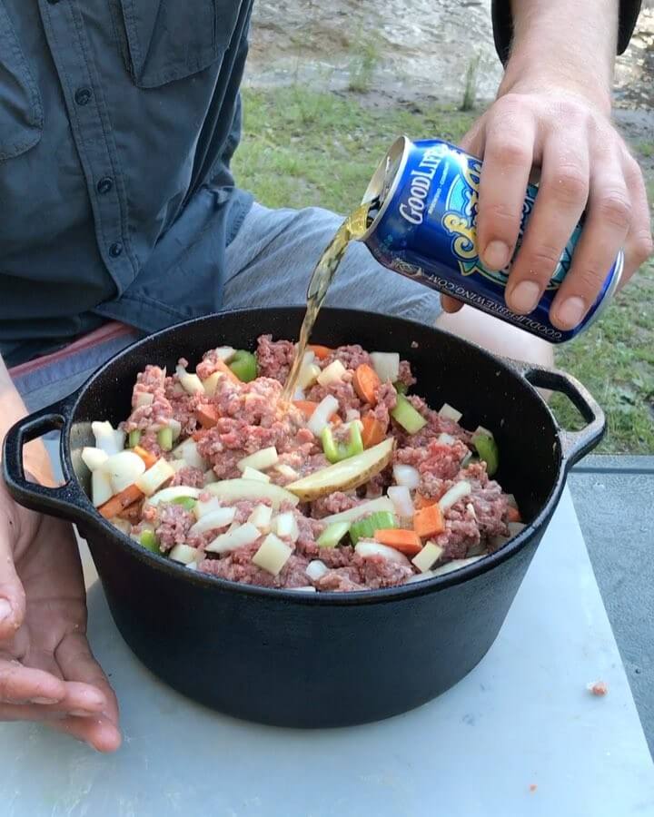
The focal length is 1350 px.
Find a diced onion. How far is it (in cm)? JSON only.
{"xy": [234, 538], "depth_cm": 70.8}
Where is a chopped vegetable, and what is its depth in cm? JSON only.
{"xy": [344, 473], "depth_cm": 76.5}
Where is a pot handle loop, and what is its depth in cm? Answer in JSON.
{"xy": [579, 400], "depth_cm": 77.1}
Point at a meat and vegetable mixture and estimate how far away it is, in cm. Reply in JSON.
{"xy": [300, 473], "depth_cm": 77.6}
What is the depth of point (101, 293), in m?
0.929
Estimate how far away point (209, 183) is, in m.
1.023
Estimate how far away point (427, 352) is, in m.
0.840
